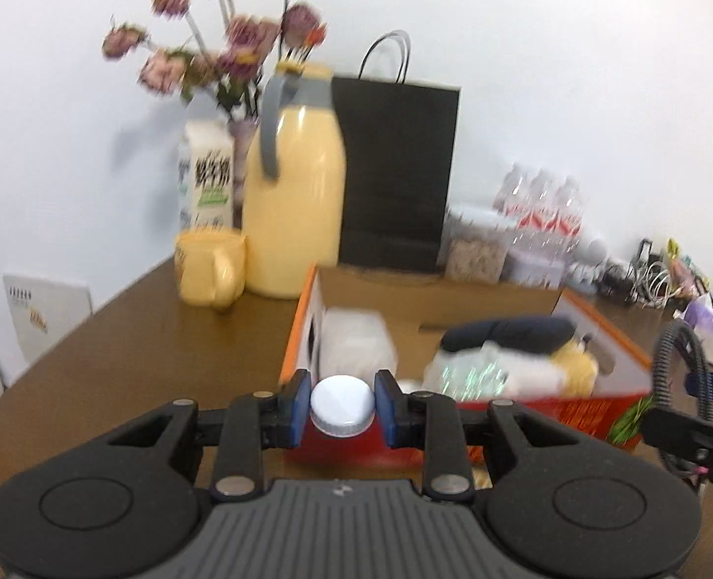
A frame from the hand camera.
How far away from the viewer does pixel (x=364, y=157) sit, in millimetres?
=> about 569 mm
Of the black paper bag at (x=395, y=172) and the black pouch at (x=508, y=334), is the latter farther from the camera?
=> no
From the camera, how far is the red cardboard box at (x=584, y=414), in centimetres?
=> about 22.1 cm
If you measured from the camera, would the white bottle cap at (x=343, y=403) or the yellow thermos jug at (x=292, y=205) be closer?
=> the white bottle cap
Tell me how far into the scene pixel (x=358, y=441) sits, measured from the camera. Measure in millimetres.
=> about 220 mm
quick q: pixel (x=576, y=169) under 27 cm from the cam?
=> no
